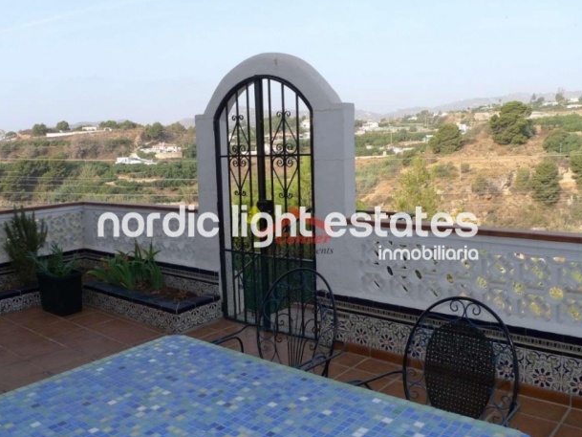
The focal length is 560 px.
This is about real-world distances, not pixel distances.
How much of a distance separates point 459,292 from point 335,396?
2.06 metres

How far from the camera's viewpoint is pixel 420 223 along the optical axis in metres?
4.01

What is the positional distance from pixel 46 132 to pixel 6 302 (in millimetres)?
16905

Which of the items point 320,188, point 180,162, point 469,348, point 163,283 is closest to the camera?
point 469,348

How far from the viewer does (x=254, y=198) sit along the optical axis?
4.88m

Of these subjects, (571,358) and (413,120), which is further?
(413,120)

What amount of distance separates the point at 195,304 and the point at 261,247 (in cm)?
80

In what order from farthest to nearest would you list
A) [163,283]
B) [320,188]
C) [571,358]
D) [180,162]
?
[180,162] > [163,283] > [320,188] > [571,358]

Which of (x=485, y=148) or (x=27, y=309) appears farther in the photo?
(x=485, y=148)

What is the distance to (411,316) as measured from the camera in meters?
4.00

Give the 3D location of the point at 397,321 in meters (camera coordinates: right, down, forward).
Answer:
(0.77, 0.75, 4.07)

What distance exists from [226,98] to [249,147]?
484 millimetres

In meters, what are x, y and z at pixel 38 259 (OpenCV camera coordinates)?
(-2.68, 0.44, 5.94)

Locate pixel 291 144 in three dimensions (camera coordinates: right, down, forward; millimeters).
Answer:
(8, -588, 4520)

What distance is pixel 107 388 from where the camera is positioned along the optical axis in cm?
207

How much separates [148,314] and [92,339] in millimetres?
555

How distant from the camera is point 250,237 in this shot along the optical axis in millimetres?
4909

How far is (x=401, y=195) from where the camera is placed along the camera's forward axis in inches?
508

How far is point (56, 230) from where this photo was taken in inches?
247

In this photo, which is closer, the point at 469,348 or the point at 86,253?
the point at 469,348

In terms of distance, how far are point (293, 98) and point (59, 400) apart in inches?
119

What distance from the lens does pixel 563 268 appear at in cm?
334

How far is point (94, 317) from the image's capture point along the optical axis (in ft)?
17.5
